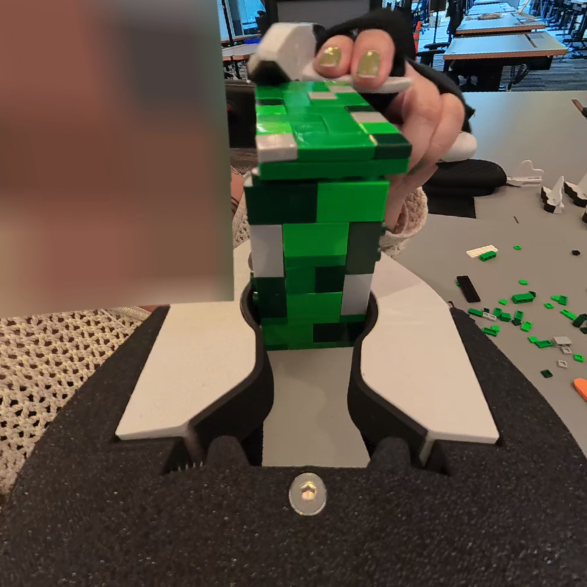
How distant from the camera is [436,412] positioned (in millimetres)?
66

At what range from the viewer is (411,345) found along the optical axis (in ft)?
0.262

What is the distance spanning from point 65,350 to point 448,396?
293 millimetres

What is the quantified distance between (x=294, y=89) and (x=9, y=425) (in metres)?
0.272

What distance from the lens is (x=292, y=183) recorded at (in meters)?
0.068

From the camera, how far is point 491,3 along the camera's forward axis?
4465 millimetres

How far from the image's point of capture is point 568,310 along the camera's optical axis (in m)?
0.399

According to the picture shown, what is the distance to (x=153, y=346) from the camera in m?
0.083

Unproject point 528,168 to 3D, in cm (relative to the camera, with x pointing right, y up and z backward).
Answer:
(52.9, 28.5, -67.0)

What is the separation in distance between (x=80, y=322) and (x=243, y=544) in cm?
29.1

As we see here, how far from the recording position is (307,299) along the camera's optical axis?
0.093 metres

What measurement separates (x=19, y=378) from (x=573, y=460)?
294 mm

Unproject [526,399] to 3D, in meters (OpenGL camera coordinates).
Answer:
(0.049, -0.022, -0.067)

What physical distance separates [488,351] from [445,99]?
145 millimetres

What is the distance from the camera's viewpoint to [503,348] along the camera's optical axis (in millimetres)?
374

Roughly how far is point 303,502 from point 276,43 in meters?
0.116

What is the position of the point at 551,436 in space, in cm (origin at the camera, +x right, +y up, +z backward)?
(4.9, -2.7, -6.1)

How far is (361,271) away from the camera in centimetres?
8.6
